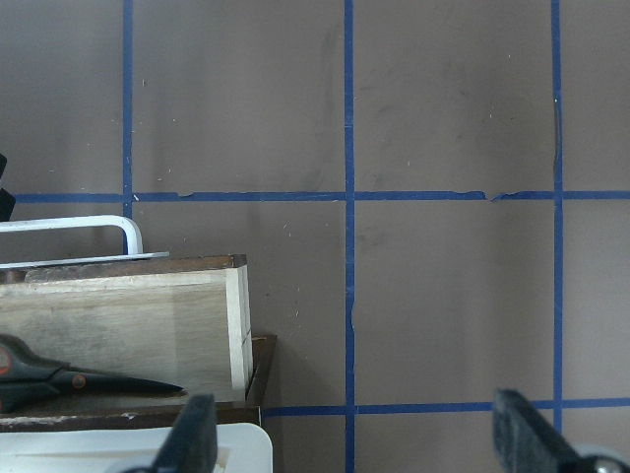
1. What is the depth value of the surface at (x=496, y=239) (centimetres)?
51.3cm, roughly.
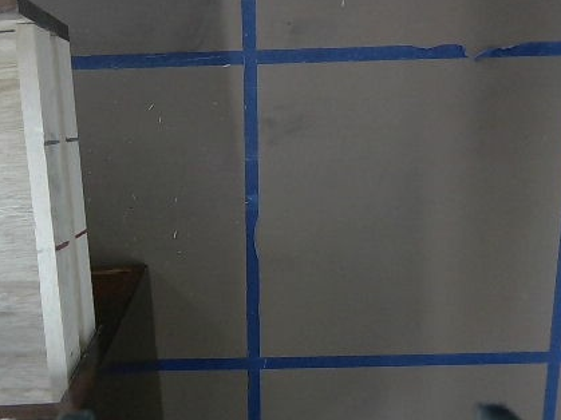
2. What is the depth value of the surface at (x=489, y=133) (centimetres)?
46.5cm, roughly.
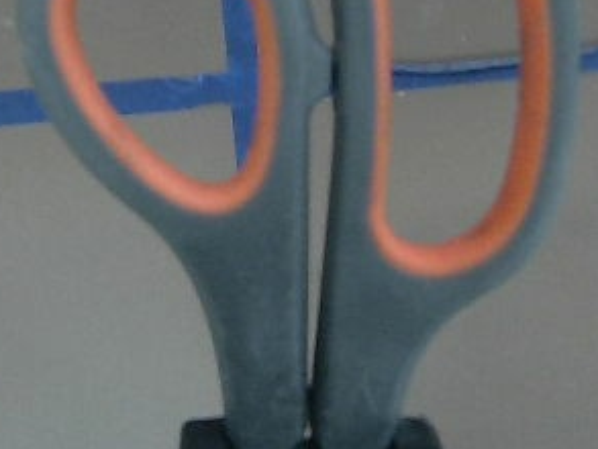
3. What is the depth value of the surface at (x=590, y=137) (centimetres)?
27.7cm, roughly.
